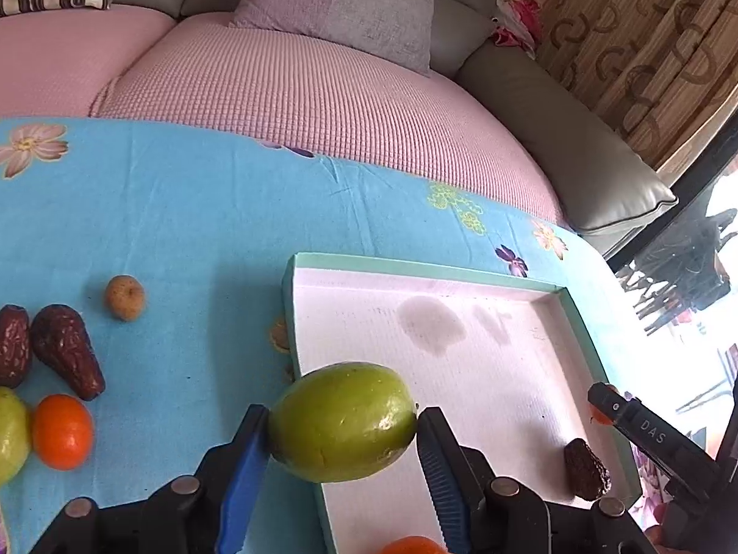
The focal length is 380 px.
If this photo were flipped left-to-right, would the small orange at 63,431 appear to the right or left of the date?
Right

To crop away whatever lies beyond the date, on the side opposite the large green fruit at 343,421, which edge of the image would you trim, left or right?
Right

